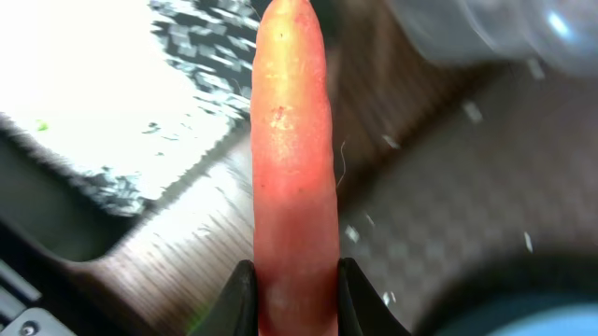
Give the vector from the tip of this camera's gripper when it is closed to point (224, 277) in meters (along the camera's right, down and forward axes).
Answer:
(-0.049, 0.038, 0.103)

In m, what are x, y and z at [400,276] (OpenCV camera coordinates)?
(0.066, 0.072, 0.200)

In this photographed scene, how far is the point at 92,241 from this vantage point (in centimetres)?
17.6

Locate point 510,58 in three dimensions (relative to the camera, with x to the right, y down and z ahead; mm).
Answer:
(123, -65, 176)

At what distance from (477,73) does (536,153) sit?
0.065 metres

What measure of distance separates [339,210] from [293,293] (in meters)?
0.113

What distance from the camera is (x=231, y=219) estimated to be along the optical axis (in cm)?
19.1

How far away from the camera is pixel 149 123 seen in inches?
6.93

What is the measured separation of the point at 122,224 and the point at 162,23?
0.121m

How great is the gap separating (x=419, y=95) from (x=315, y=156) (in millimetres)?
118

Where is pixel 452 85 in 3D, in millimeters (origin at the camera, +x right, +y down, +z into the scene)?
(90, -49, 179)

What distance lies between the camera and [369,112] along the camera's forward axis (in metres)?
0.181

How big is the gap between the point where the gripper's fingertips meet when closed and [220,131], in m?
0.111

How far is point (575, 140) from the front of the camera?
0.188 meters

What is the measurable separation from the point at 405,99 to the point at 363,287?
0.443 feet

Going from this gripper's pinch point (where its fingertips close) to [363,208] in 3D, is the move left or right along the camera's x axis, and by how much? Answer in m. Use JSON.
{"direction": "right", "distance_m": 0.040}

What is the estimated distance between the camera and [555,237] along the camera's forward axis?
19.9 centimetres

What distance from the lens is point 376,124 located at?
0.596 feet

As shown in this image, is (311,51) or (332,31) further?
(332,31)

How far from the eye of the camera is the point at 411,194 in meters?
0.190

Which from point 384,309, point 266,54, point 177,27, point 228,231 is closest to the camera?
point 384,309

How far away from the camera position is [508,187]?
19.2cm

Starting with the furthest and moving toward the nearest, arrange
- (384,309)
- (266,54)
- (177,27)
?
(177,27)
(266,54)
(384,309)

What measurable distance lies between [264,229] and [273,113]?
0.111 feet

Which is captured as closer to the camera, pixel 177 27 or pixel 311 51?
pixel 311 51

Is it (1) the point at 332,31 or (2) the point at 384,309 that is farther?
(1) the point at 332,31

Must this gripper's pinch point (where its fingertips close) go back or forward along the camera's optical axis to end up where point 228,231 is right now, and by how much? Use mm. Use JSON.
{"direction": "forward", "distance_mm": 97}
